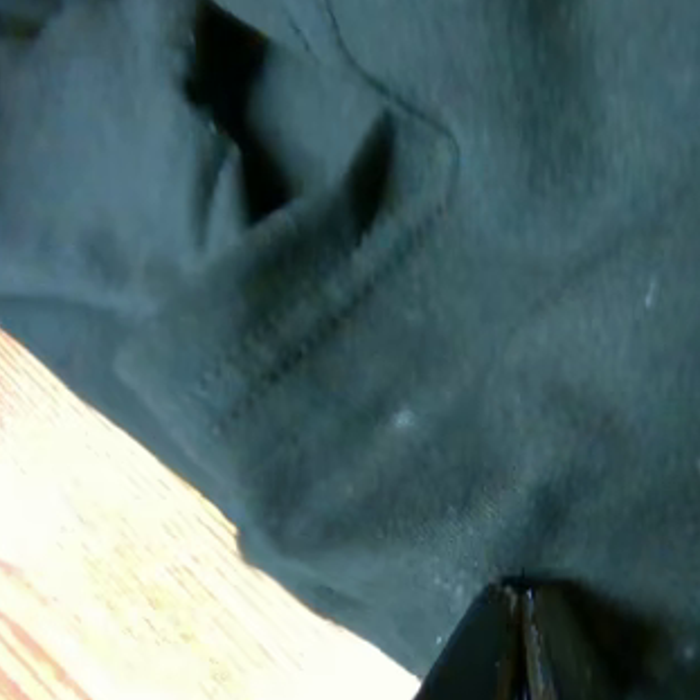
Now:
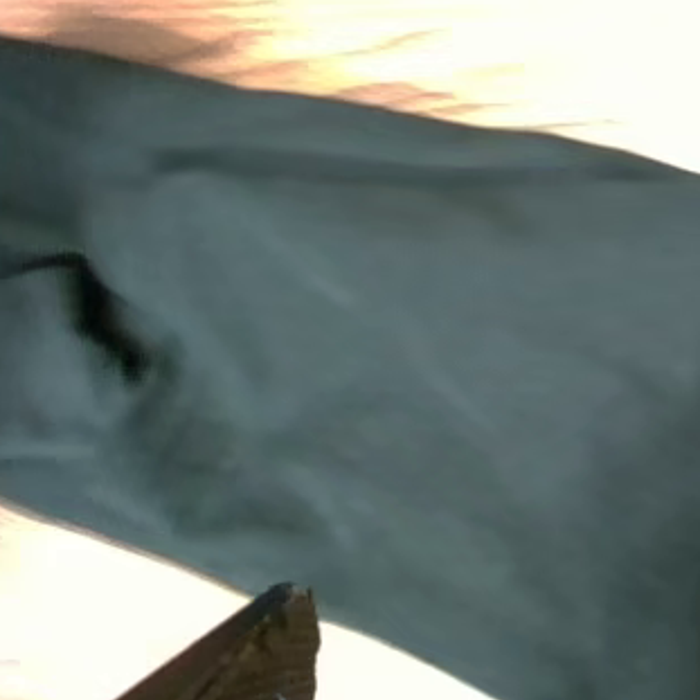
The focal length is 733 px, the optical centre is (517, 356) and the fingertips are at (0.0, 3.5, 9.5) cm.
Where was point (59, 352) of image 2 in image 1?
[156, 132]
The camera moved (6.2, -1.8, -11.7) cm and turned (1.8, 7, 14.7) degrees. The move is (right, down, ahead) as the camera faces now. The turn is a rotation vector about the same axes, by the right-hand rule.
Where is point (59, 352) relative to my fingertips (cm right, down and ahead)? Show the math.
In image 1: (156, 132)
Lens distortion: small
With the camera's turn undone = (156, 132) rotated by (-1.8, -7, -14.7) degrees = (-6, 258)
Shift in y = 258 - 352 = -94 px
Pixels from centre = 258 - 356 = -98 px
Depth = (focal length * move down - pixels from centre * move ahead) / shift = (733 * (-1.8) - (-98) * (-11.7)) / (-94) = (-1319.4 - 1146.6) / (-94) = -2466 / (-94) = 26.2 cm
Right of the camera ≈ -16.5 cm
Down from the camera ≈ -0.2 cm
From the fingertips = (right, down, depth) - fingertips = (-16.5, -0.2, 26.2) - (0.0, 3.5, 9.5) = (-16.5, -3.7, 16.7) cm
Would closing now pinch that exact spot? no
